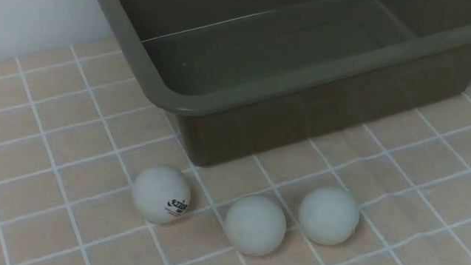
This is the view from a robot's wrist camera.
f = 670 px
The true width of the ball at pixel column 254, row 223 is 3.9 cm.
